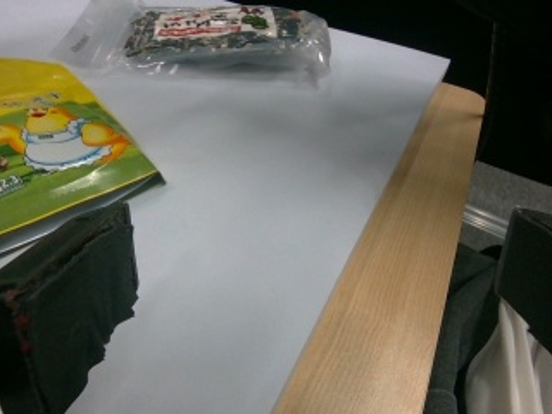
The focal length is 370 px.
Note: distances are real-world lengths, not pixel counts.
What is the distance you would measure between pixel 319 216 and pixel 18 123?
184 millimetres

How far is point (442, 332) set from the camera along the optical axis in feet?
0.739

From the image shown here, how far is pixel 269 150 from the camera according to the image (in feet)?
0.874

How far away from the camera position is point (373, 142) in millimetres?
292

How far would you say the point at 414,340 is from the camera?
19.0 cm

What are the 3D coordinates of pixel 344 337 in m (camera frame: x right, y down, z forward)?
(0.034, 0.065, 0.187)

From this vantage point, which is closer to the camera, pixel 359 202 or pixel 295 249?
pixel 295 249

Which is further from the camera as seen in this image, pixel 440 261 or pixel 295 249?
pixel 440 261

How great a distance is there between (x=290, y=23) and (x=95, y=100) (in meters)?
0.209

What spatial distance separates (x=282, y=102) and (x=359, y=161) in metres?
0.094

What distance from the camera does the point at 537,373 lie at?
203 mm

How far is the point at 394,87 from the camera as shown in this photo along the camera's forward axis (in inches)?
14.72

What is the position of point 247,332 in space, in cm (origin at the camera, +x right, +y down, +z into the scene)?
(-1.2, 5.4, 16.2)

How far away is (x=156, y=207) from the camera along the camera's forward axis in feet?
0.692

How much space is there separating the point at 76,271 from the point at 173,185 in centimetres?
16.4

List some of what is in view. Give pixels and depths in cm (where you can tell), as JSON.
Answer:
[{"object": "clear packet", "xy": [216, 33]}, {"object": "yellow-green bag", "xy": [2, 163], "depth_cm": 19.1}]

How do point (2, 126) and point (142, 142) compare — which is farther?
point (142, 142)

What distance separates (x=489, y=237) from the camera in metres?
1.121
